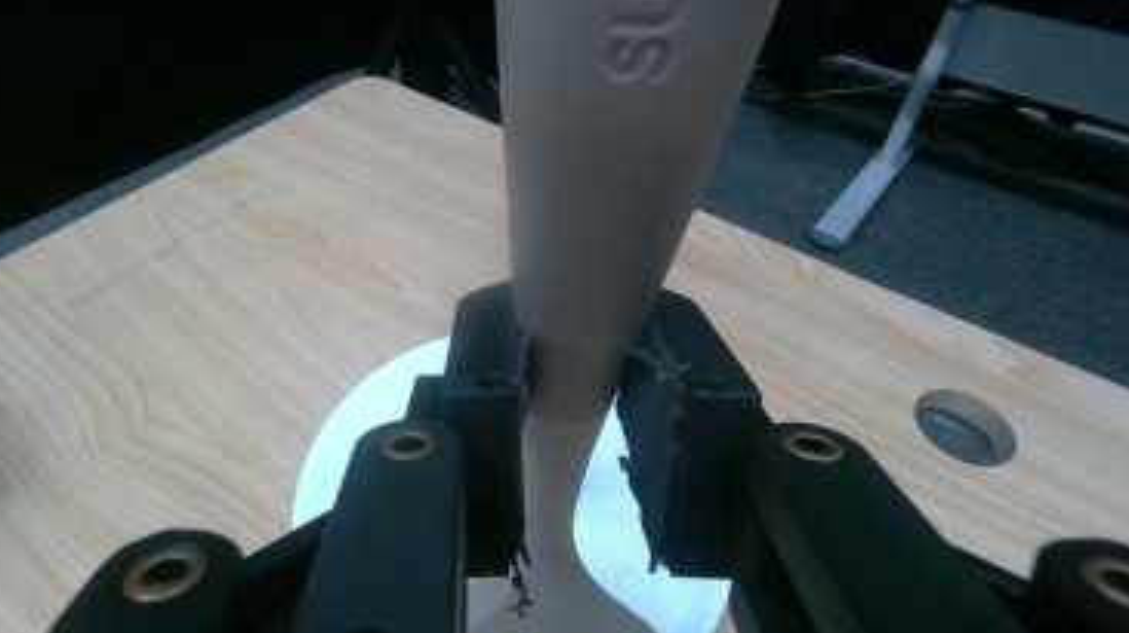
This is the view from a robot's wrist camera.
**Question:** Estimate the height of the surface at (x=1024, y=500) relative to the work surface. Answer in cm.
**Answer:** 0.0

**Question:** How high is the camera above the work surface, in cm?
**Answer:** 30.2

